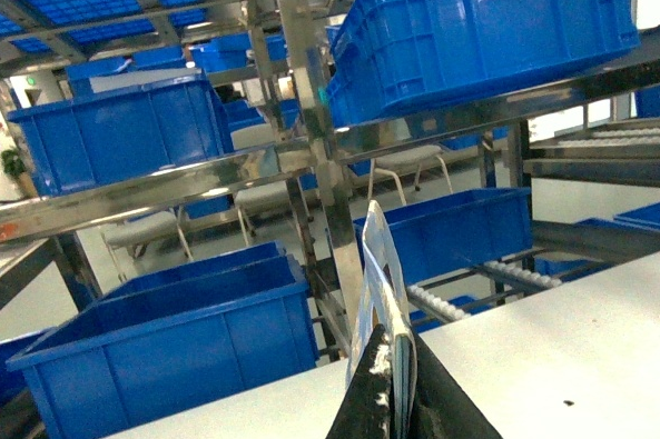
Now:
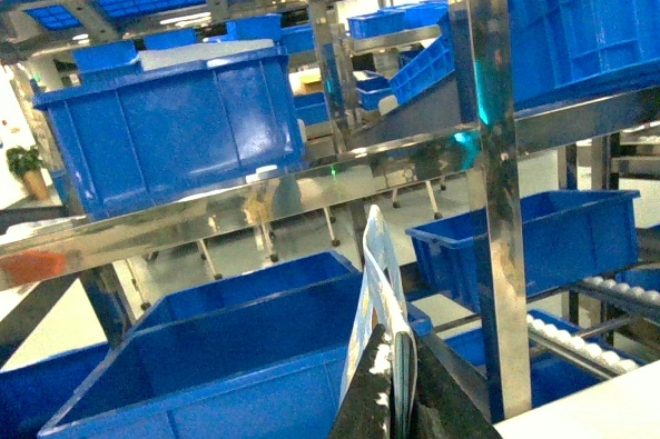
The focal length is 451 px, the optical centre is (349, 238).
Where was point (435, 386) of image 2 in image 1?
on the gripper
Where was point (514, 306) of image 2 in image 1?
[353, 267]
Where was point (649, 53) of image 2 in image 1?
[432, 86]
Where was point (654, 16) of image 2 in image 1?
[435, 60]
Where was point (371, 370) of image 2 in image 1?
on the gripper
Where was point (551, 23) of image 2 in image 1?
[374, 62]
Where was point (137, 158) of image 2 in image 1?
[89, 159]
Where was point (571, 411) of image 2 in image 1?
hidden
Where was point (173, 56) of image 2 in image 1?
[115, 81]
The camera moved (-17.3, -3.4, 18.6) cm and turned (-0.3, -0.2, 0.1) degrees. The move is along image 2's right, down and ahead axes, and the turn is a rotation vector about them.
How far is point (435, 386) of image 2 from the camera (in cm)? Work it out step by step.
In image 1: it moves with the camera, so can't triangulate
Depth by eye ≈ 7.6 cm
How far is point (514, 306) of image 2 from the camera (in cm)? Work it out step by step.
In image 1: (353, 267)
Lens distortion: small
With the camera's turn undone = (353, 267) rotated by (0.3, 0.2, -0.1) degrees = (355, 265)
Parallax in x = 355 − 514 = -159 px
Pixels from centre = 355 − 349 = 6 px
Depth = (focal length × move right − pixels from centre × move ahead) ÷ parallax = (451 × (-17.3) − 6 × 18.6) ÷ (-159) = (-7802.3 − 111.6) ÷ (-159) = -7913.9 ÷ (-159) = 49.8 cm
